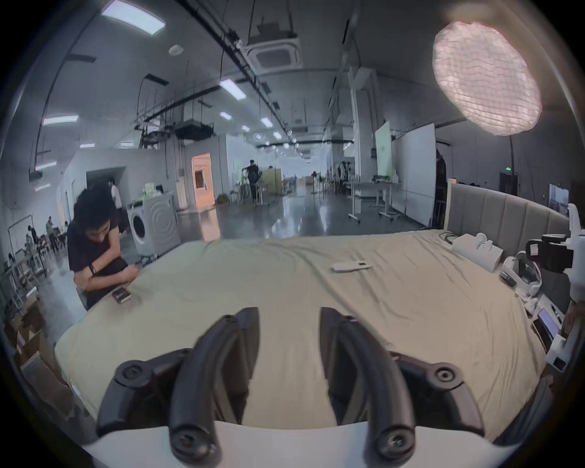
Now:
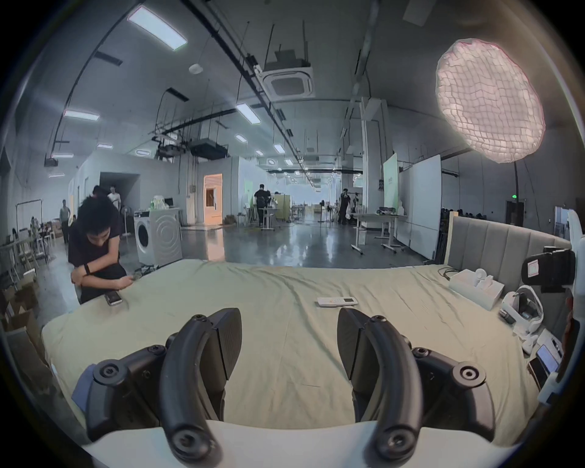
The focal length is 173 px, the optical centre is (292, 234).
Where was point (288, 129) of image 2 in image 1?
[274, 102]
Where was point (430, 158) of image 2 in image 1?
[423, 127]
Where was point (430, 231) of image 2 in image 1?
[426, 198]
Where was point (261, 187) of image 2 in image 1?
[252, 163]
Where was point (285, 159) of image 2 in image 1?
[273, 133]
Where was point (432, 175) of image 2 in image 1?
[426, 144]
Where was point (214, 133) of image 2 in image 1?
[197, 114]
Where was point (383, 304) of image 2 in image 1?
[394, 266]
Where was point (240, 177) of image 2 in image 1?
[228, 155]
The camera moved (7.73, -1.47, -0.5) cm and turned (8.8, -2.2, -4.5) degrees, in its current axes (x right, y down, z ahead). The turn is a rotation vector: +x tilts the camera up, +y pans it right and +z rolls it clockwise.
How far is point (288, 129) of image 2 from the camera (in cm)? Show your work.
Same point in image 1: (274, 102)
Lens distortion: too large to triangulate
Depth by eye ≈ 659.7 cm
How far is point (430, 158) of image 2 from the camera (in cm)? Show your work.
Same point in image 1: (423, 127)
Lens distortion: too large to triangulate
Depth by eye ≈ 219.3 cm
